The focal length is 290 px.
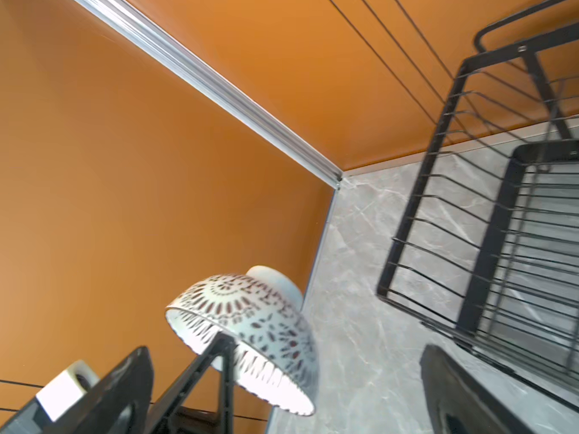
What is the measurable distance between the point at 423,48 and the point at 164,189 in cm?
54.3

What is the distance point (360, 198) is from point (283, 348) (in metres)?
0.604

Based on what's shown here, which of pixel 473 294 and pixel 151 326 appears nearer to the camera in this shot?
pixel 473 294

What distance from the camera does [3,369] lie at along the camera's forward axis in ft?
1.520

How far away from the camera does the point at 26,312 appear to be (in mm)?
478

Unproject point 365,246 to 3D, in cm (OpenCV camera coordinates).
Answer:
(17.1, 6.0, 65.3)

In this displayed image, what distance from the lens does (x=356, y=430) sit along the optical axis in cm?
50.9

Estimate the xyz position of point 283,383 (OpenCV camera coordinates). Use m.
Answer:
(-0.005, 0.120, 0.232)

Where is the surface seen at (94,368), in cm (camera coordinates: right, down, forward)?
(-35.0, 25.4, 53.0)

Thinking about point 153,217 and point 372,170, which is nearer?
point 153,217

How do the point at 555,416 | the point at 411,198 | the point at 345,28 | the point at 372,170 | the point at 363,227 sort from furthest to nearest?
the point at 372,170 > the point at 363,227 > the point at 345,28 > the point at 555,416 > the point at 411,198

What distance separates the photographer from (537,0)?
33.7cm

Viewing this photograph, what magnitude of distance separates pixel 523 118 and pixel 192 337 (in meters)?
0.600

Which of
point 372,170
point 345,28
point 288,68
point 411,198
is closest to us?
point 411,198

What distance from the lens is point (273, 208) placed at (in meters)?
0.762

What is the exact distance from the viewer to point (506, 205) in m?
0.420

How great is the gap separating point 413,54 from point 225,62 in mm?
384

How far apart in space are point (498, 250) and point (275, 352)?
1.324 feet

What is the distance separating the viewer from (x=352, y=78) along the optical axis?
537mm

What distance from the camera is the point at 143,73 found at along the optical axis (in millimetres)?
589

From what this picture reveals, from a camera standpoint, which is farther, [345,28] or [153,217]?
[153,217]

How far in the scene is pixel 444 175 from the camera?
1.833ft

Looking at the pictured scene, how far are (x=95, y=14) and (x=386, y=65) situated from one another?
57.1 centimetres
